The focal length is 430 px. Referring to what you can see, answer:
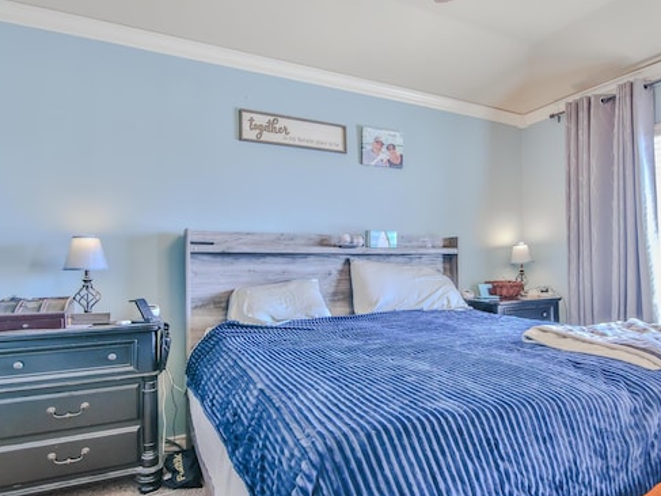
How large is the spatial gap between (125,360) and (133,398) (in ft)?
0.63

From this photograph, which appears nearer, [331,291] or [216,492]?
[216,492]

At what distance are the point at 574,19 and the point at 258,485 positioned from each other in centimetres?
346

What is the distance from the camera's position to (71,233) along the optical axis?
266 cm

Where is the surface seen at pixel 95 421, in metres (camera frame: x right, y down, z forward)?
(-1.10, 0.83, 2.12)

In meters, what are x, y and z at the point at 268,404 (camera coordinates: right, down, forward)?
(-0.16, 0.42, 1.15)

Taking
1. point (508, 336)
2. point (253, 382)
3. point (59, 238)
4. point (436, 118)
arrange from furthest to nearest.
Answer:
point (436, 118)
point (59, 238)
point (508, 336)
point (253, 382)

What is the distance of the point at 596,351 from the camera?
1.50 metres

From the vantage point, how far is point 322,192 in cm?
330

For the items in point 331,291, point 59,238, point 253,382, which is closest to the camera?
point 253,382

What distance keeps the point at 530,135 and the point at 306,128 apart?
2.35 meters

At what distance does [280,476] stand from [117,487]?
1762 millimetres

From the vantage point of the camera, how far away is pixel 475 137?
3941mm

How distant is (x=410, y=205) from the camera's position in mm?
3619

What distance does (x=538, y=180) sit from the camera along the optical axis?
13.1 feet

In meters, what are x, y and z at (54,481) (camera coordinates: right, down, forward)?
(-1.24, 1.06, 2.04)

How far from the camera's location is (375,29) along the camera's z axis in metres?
3.03

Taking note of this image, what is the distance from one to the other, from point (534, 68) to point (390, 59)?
1.29 metres

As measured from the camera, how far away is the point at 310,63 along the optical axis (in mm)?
3239

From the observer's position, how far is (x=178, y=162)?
2905 millimetres

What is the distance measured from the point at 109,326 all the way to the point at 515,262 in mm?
3333

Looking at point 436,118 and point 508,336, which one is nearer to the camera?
point 508,336

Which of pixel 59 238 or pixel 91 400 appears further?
pixel 59 238
